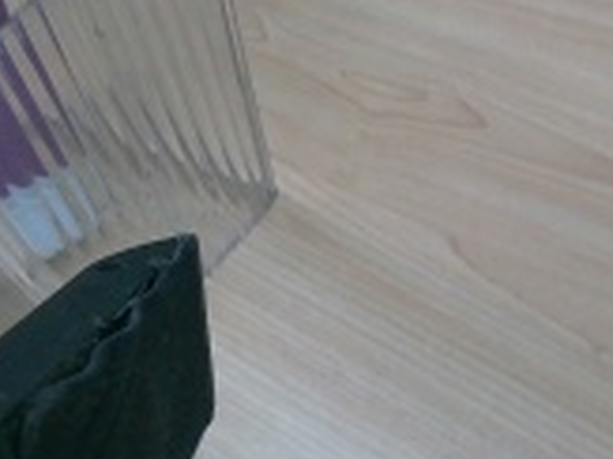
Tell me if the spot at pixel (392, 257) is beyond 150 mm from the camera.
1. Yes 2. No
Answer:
1
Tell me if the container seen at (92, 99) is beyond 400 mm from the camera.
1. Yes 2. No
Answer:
2
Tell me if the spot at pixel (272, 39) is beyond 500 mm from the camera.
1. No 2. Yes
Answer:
1
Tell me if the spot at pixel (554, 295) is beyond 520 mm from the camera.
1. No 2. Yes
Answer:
1
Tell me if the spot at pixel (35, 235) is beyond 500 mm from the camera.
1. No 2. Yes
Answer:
1
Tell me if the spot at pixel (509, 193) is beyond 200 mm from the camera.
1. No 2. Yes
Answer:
2
